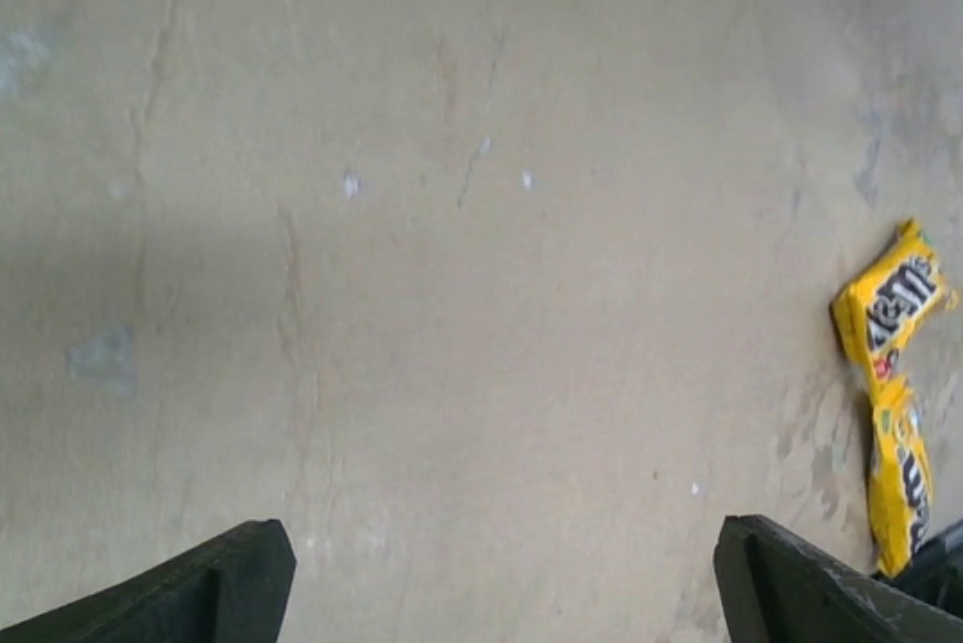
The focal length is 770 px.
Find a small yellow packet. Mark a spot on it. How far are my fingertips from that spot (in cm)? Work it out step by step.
Where the fingertips would meet: pixel (506, 533), depth ≈ 14.8 cm
Small yellow packet: pixel (885, 301), depth ≈ 43.6 cm
Ahead = object depth − fingertip depth = 43.6 − 14.8 = 28.8 cm
Right of the fingertips ≈ 20.1 cm
Down from the fingertips ≈ -8.3 cm
Distance = √(ahead² + right² + down²) = √(28.8² + 20.1² + (-8.3)²) = 36.1 cm
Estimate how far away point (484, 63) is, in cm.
26.0
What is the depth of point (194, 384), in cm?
20.4
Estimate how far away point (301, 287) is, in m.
0.222
